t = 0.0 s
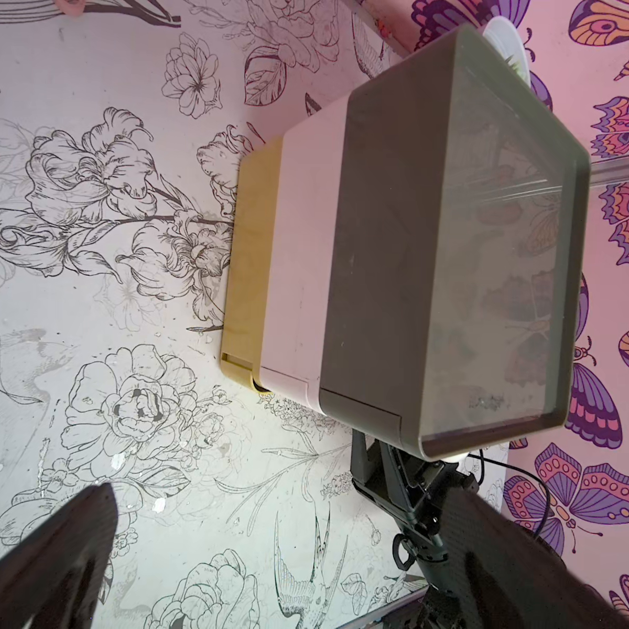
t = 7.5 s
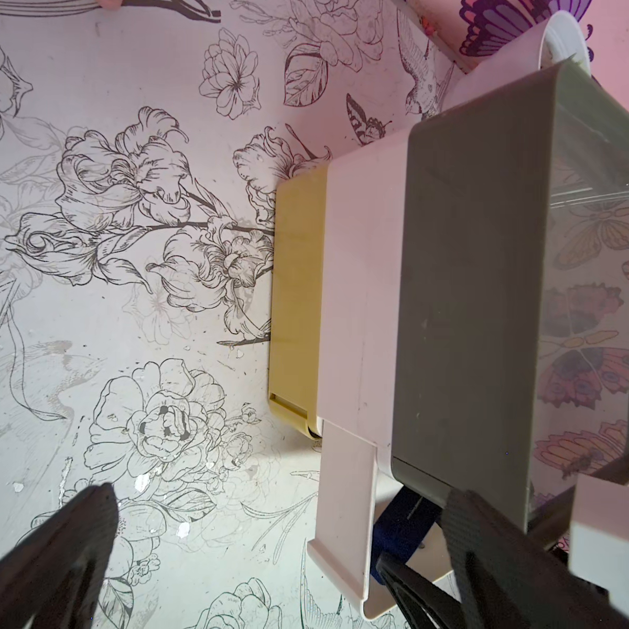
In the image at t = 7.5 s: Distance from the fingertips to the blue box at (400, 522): 17.7cm.
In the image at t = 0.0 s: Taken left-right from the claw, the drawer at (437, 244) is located 7.5cm right.
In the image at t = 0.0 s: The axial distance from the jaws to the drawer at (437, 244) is 10.2cm.
